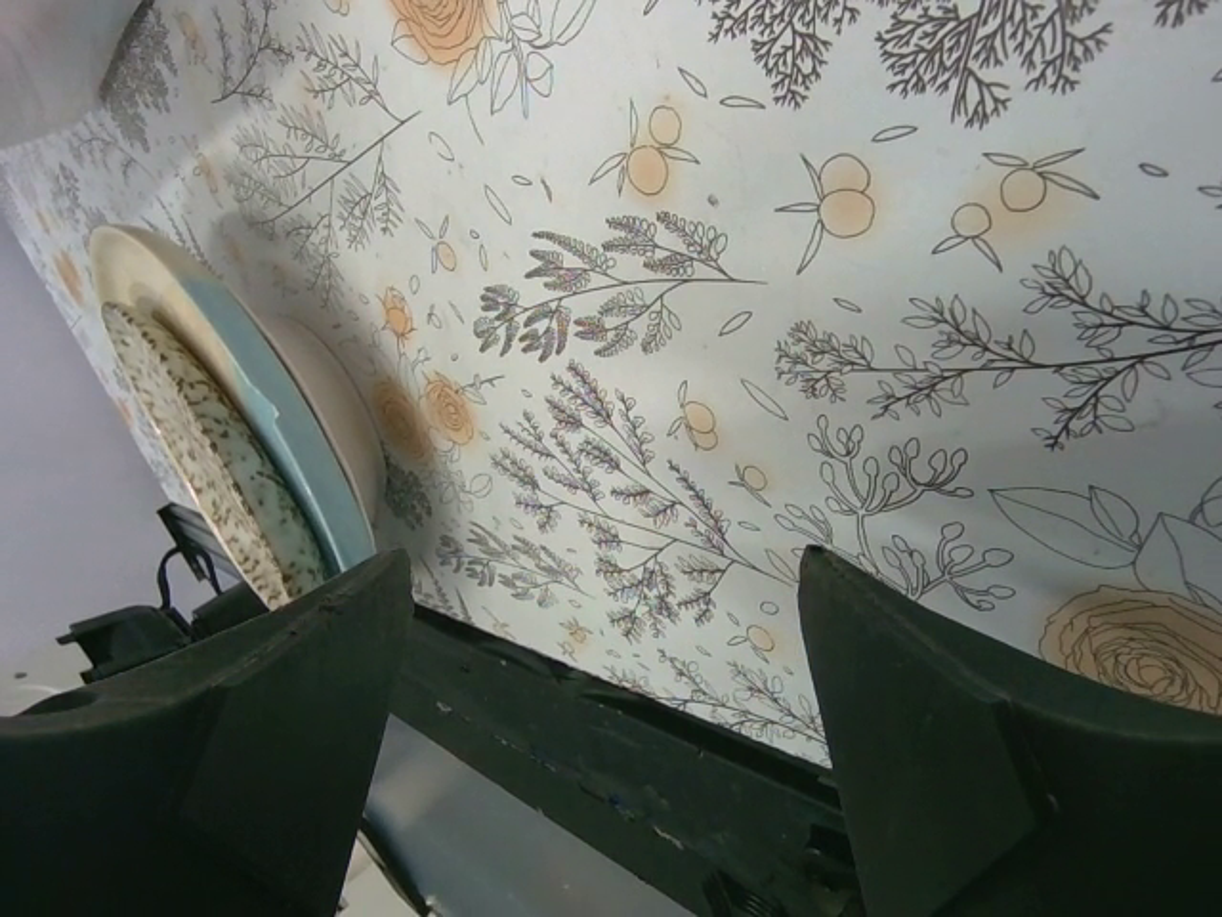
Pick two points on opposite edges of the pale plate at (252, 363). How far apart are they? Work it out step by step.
True span ~ 15.8 cm
Edges: (106, 226), (373, 538)
Span in pixels = sqrt((373 - 106)**2 + (538 - 226)**2) = 411 px
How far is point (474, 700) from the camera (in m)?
0.415
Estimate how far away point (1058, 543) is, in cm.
13.9
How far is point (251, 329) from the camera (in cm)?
25.7
